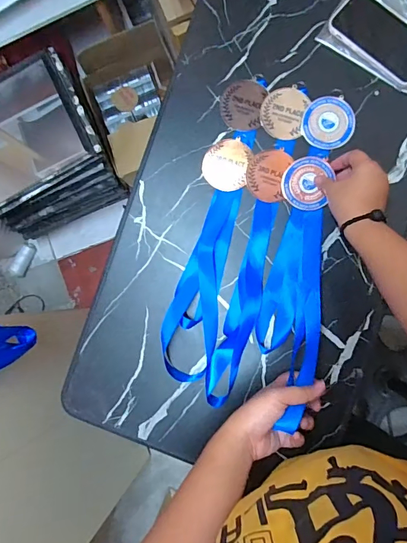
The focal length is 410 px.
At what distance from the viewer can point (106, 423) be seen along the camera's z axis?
2.004 feet

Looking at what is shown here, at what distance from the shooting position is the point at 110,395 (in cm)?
61.2

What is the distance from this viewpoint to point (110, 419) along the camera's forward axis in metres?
0.61

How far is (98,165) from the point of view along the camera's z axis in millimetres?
1110

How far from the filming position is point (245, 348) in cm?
58.5

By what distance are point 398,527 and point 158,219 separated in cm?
46.8

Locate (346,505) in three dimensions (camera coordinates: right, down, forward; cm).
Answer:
(10.6, 17.2, 30.4)

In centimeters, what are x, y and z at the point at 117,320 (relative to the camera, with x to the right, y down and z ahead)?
(-12.8, 7.2, 60.8)

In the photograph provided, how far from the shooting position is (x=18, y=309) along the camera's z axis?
1384 mm

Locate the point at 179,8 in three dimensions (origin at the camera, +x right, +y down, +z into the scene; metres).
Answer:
(-0.048, -0.532, 0.799)

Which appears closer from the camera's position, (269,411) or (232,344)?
(269,411)

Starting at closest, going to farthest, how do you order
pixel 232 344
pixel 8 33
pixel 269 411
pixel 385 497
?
pixel 385 497, pixel 269 411, pixel 232 344, pixel 8 33

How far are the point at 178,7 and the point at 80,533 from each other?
1153 millimetres

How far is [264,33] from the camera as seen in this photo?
60.2 centimetres

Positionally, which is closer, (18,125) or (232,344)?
(232,344)

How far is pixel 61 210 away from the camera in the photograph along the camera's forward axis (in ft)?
3.91

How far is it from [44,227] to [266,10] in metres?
0.92

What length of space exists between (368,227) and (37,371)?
2.358ft

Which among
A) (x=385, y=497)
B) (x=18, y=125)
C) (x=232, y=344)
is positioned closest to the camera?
(x=385, y=497)

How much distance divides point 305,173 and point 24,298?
3.701ft

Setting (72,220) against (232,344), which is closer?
(232,344)

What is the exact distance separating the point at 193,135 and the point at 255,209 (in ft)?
0.48

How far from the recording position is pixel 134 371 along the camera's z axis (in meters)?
0.61
